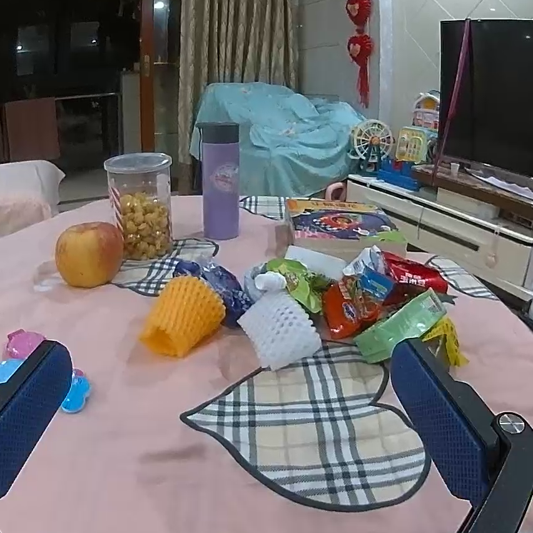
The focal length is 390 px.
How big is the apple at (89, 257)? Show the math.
Real size ≈ 8.6 cm
Edges: (89, 222), (89, 288)
Apparent size = 288 - 222 = 66 px
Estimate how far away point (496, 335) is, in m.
0.365
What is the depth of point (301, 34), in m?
2.875
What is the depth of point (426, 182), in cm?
166.4
